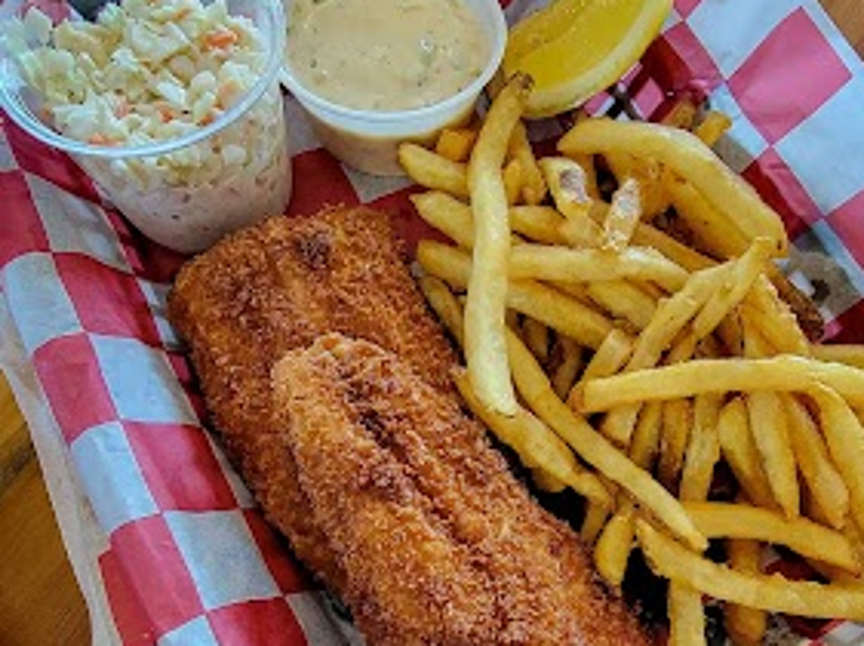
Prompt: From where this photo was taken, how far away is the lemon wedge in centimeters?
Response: about 49.3cm

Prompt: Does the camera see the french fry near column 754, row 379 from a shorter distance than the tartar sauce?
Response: yes

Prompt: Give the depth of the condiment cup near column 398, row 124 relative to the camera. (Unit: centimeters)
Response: about 50.0cm

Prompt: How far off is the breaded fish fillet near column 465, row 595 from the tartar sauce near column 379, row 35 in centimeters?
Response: about 19.7cm

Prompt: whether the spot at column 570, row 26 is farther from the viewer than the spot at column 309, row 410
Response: yes

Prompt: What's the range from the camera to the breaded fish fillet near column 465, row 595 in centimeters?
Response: about 42.1cm

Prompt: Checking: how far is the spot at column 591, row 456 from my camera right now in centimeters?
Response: about 44.7cm

